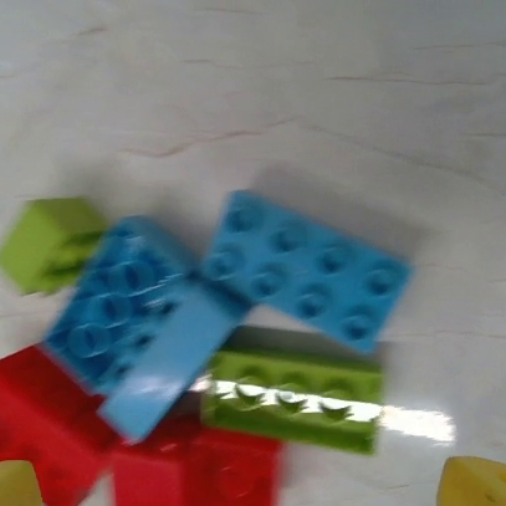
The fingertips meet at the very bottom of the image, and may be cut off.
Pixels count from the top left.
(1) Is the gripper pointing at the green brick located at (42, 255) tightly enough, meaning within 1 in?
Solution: No.
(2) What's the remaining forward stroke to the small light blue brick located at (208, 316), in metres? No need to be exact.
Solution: About 0.07 m.
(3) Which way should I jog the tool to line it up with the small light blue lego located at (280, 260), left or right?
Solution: Right.
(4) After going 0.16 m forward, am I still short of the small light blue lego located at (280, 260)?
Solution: No.
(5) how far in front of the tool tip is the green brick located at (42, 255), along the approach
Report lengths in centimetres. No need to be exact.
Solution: About 10 cm.
